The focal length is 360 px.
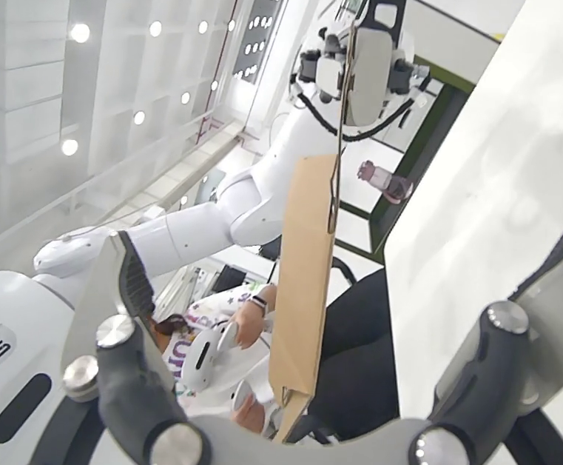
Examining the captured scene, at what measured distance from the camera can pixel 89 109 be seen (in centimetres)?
475.3

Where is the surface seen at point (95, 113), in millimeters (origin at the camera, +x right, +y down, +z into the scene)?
(-2521, -1636, 4911)

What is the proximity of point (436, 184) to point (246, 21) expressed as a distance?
22.242 feet

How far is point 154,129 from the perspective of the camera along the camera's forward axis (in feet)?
20.078

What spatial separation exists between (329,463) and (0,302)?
47.0cm

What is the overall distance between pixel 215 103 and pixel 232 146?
94.8 centimetres

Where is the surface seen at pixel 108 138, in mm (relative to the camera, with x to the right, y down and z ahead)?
(-2555, -1413, 5377)

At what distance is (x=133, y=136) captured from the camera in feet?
18.998

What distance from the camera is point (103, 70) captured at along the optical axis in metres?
4.731

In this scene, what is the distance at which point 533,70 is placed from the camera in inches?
15.29

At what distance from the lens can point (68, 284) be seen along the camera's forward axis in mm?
527

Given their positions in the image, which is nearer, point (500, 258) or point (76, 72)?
point (500, 258)

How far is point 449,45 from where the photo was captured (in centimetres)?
133.2

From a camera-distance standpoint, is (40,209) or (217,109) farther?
(217,109)

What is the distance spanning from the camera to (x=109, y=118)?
520.8 centimetres

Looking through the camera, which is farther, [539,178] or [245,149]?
[245,149]

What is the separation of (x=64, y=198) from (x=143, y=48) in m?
2.369

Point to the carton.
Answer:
[301, 272]
